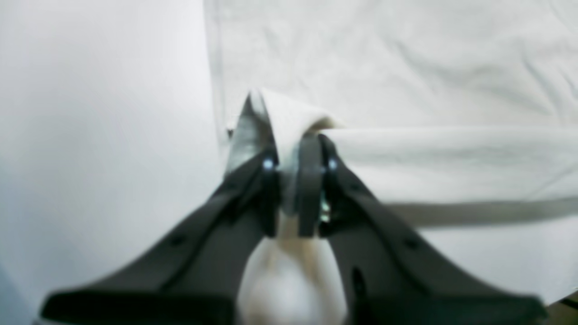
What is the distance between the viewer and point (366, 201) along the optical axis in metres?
0.078

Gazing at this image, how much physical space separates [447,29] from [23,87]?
11.40 inches

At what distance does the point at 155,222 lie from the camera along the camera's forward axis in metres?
0.159

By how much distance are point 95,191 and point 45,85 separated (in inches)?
2.89

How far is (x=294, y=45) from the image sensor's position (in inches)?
6.68

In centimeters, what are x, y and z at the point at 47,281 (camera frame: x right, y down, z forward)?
(-15.6, 7.4, 15.2)

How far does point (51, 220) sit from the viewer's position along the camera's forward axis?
15.2cm

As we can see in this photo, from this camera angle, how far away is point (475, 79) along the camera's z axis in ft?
0.596

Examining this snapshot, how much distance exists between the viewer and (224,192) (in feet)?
0.275

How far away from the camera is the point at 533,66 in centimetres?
18.2

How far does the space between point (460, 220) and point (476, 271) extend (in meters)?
0.041

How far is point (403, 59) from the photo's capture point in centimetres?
17.7

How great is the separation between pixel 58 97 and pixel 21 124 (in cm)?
2.8

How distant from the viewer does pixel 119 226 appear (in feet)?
0.516

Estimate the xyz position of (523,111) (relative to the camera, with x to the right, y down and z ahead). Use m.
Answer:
(0.178, -0.041, 0.187)

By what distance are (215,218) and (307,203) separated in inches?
1.48

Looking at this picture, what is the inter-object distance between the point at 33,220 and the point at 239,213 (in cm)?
16.4

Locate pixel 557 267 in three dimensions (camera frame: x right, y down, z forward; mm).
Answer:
(203, 79, 184)
